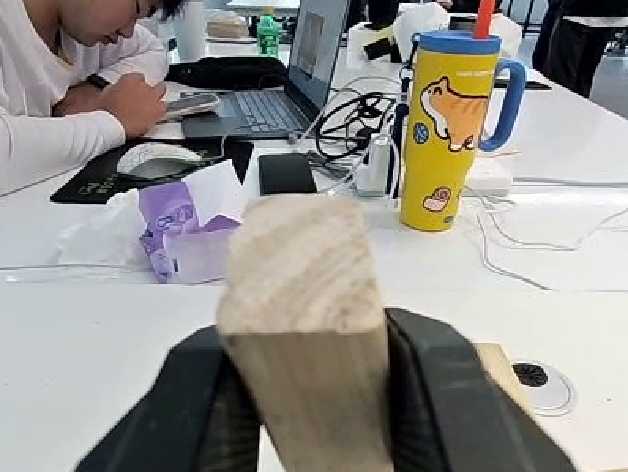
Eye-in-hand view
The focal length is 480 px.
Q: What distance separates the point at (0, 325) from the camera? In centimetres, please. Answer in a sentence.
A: From where the picture was taken, the point at (0, 325) is about 36.9cm away.
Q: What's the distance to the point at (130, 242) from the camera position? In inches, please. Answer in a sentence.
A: Seen from the camera, the point at (130, 242) lies at a depth of 19.0in.
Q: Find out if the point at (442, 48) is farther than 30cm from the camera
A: Yep
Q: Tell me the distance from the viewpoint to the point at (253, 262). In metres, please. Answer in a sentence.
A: The camera is separated from the point at (253, 262) by 0.078m.
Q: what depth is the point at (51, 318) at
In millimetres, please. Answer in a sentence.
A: The range from the camera to the point at (51, 318) is 378mm.
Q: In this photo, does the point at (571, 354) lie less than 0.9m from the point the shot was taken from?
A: Yep
